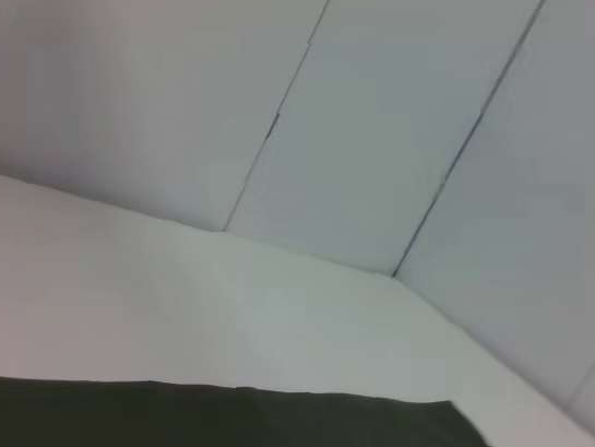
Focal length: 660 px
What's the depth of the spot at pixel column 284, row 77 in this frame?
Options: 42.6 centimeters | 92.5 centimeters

92.5 centimeters

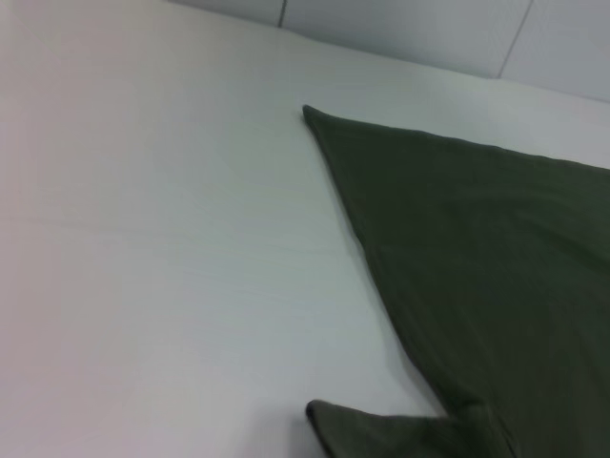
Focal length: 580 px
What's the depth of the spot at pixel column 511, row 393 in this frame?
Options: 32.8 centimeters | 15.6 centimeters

32.8 centimeters

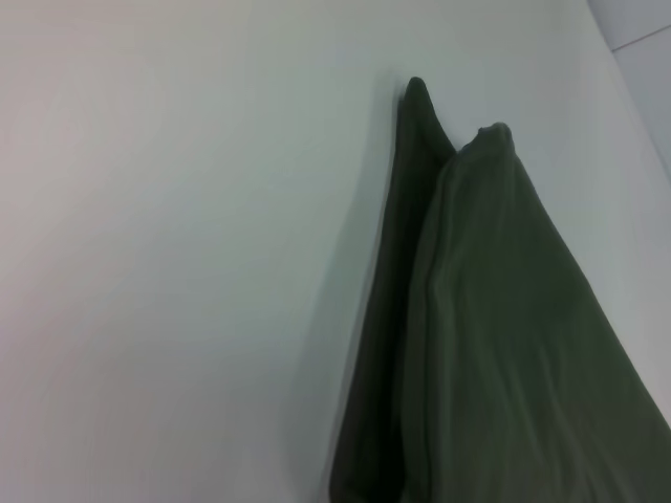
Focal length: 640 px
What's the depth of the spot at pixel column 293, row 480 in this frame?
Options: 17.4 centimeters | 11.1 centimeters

17.4 centimeters

